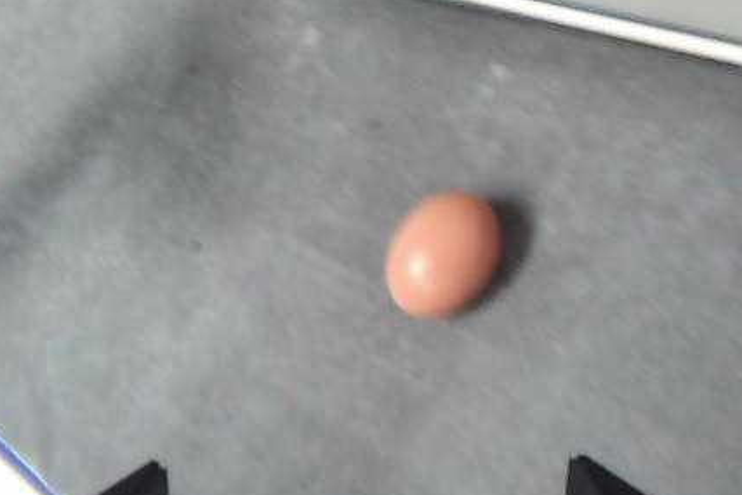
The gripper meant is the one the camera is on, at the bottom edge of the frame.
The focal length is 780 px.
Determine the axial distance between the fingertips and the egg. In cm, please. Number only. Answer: 20.9
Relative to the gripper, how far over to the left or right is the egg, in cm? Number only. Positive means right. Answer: 3.2
